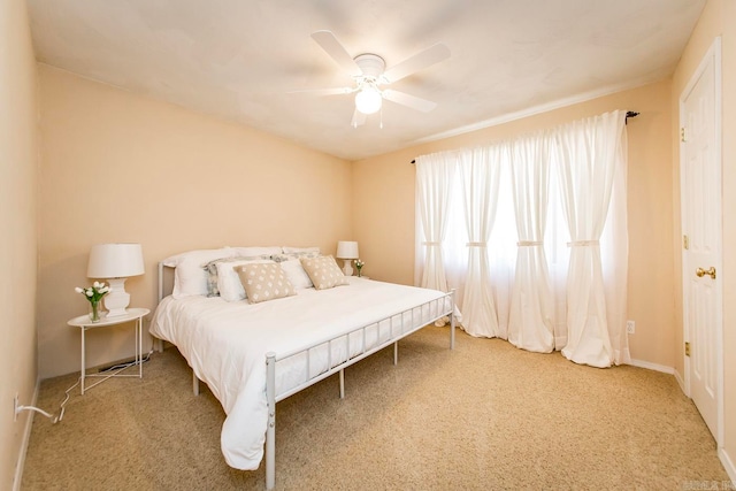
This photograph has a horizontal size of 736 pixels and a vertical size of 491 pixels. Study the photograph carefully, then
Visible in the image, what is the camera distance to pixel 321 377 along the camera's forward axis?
1.65 metres

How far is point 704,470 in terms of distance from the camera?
142 centimetres

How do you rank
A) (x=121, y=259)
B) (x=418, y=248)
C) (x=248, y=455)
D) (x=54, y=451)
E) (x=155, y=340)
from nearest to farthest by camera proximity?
(x=248, y=455)
(x=54, y=451)
(x=121, y=259)
(x=155, y=340)
(x=418, y=248)

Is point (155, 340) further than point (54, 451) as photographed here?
Yes

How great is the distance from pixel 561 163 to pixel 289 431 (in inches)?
132

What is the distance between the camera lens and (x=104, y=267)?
222 cm

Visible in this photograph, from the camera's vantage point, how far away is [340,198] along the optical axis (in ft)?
15.7

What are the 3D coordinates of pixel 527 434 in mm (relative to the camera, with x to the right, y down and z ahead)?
(981, 1162, 1703)

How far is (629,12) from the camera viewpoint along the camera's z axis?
1.71 meters

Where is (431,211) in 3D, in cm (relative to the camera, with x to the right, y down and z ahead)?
(88, -48, 381)

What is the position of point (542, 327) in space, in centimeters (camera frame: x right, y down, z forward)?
(184, 86, 292)

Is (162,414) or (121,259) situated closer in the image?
(162,414)

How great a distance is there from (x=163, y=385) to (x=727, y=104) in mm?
4102

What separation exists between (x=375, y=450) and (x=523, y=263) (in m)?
2.45

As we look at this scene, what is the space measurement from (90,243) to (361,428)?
2.81 m

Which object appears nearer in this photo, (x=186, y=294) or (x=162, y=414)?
(x=162, y=414)

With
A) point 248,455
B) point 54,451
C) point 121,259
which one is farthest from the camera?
point 121,259

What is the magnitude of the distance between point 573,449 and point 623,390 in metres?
1.01

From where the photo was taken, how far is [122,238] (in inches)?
103

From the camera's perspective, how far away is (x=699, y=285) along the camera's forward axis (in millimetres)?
1854

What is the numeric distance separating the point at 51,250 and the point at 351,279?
2.82m

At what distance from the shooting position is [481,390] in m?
2.19

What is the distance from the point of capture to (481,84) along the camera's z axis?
2512 millimetres
